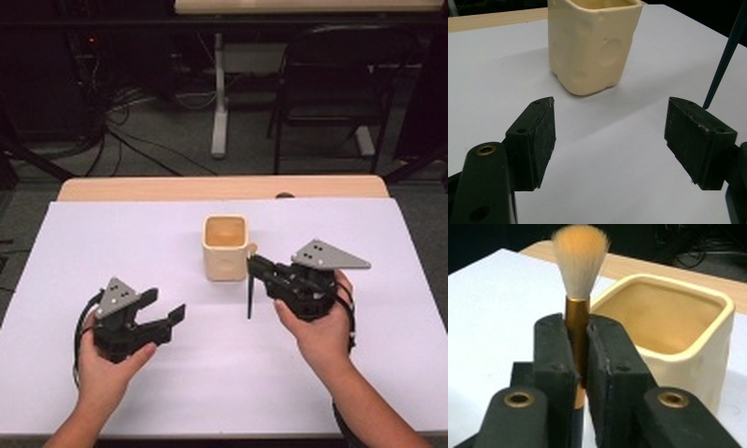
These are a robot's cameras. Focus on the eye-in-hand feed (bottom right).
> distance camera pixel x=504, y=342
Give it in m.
about 0.399 meters
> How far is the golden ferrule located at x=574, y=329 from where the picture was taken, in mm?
about 100 millimeters
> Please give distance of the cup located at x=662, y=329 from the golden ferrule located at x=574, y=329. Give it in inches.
about 7.8 inches
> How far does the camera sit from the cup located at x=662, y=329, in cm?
about 29.0 centimeters
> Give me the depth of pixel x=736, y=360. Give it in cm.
about 35.4 centimeters
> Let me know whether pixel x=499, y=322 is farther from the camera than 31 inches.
no
